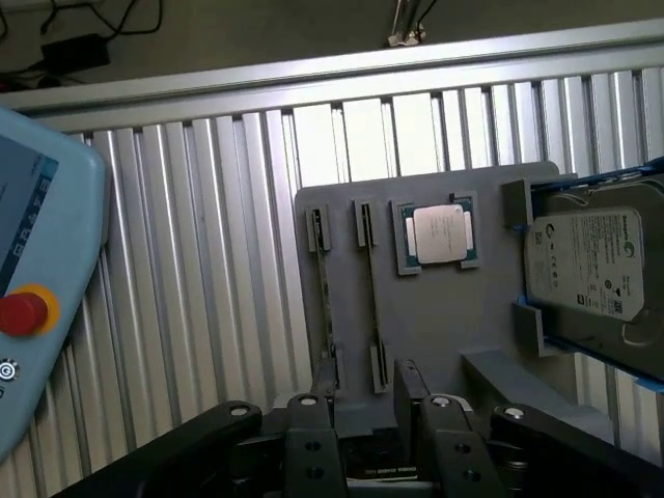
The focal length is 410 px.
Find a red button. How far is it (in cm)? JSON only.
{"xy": [24, 311], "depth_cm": 27.4}
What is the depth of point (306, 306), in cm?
32.7
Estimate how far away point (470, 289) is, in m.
0.32
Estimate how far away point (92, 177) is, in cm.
29.0
